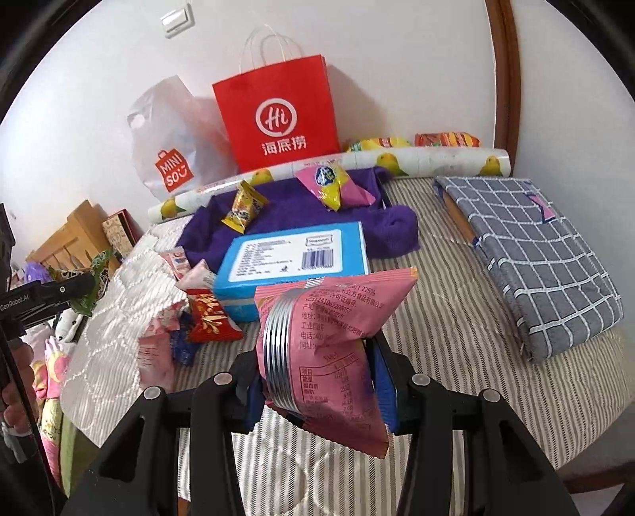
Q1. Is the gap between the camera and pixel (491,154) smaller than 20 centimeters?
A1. Nope

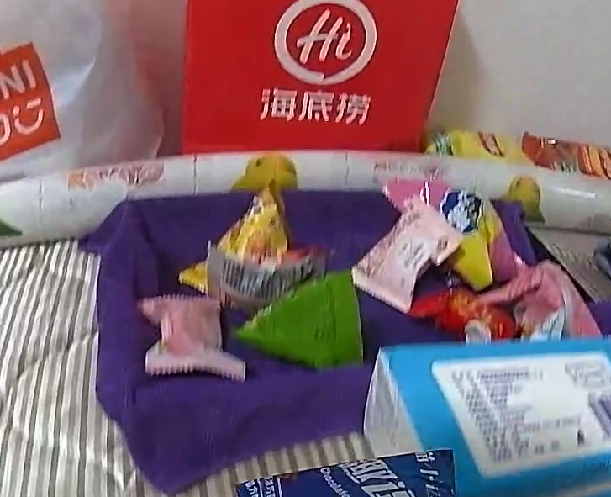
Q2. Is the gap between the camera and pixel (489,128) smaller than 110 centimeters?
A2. Yep

